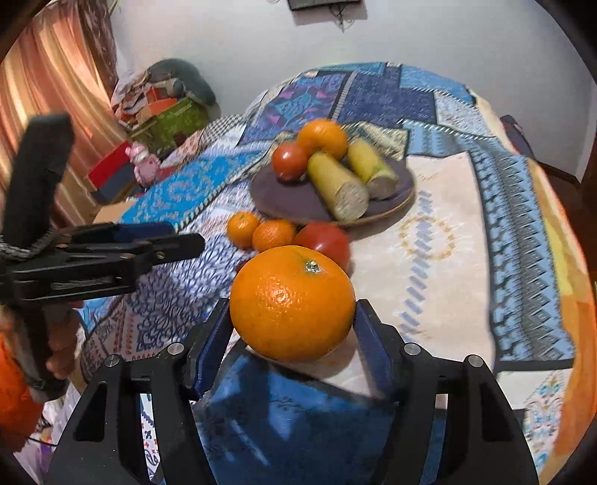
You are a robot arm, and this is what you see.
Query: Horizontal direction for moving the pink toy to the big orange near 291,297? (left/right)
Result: right
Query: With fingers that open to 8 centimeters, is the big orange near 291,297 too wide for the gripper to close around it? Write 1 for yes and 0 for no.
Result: 0
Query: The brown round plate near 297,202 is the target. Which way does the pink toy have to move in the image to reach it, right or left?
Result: right
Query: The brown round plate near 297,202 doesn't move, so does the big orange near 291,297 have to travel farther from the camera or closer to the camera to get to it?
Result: farther
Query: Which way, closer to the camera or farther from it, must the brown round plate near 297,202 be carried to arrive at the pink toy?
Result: farther
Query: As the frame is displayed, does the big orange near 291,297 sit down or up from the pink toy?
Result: down
